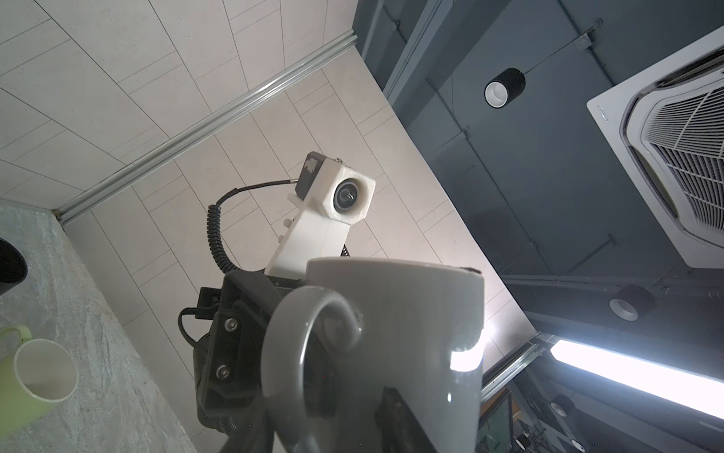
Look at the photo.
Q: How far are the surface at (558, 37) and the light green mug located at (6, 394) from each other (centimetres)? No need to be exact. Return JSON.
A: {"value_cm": 292}
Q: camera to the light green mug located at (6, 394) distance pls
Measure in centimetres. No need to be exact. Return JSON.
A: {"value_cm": 28}
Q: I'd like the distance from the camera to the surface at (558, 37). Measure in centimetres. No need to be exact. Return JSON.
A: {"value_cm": 221}
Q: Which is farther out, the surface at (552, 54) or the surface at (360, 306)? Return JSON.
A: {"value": "surface at (552, 54)"}
